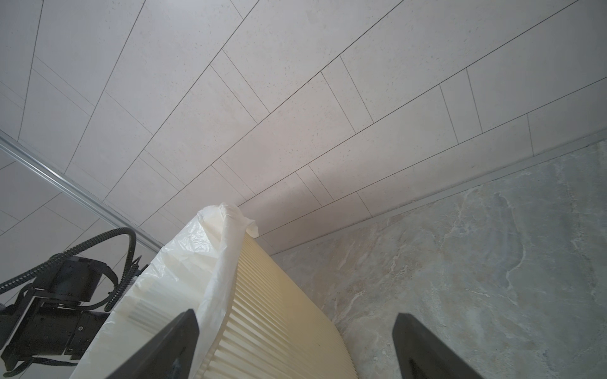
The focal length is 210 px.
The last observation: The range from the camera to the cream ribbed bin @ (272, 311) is 0.23 meters.
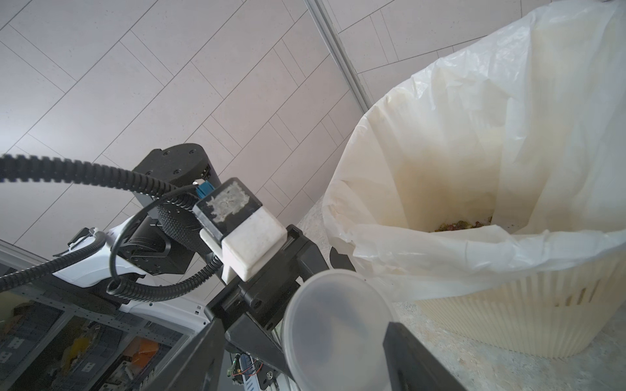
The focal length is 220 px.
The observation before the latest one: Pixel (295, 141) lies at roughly 0.46 meters from the camera.
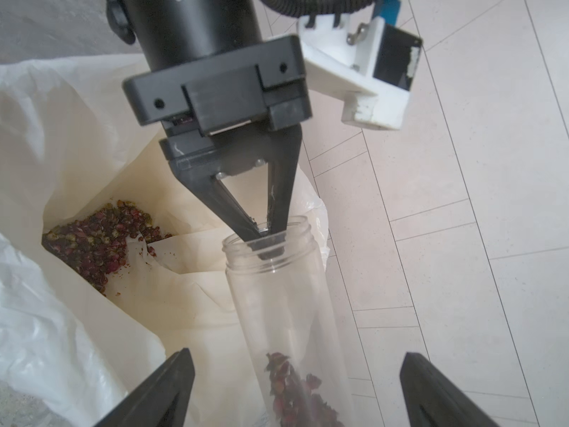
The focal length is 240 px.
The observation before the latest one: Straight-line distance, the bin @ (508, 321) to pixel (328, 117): 0.72 meters.
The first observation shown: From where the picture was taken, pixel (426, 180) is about 0.47 meters away.
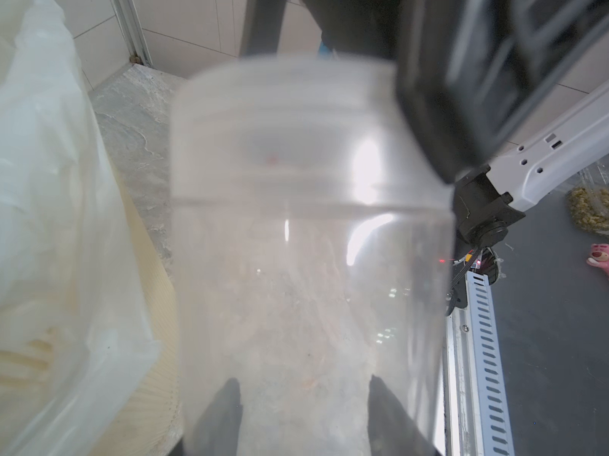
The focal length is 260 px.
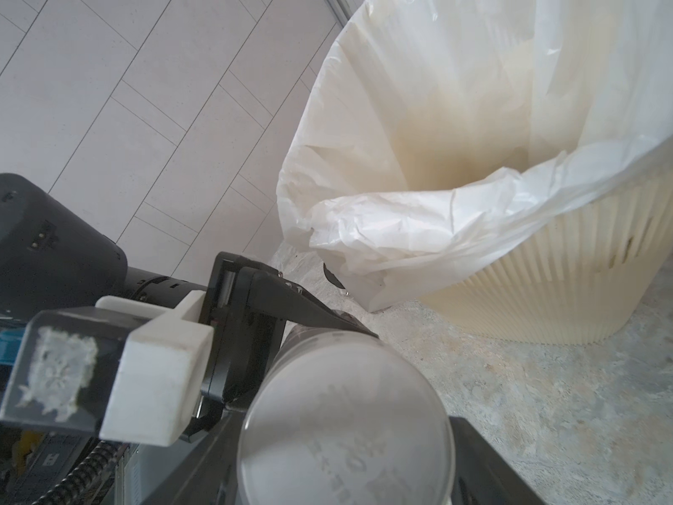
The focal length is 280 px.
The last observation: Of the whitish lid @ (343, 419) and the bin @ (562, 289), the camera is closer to the whitish lid.
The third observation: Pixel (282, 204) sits 0.14 meters from the camera.
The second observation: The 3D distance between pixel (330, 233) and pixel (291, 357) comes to 0.13 meters.
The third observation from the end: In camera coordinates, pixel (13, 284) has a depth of 0.10 meters.
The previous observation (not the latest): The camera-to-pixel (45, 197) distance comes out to 0.07 meters.
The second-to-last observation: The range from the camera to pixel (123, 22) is 0.61 meters.
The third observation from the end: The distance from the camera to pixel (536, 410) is 0.35 meters.
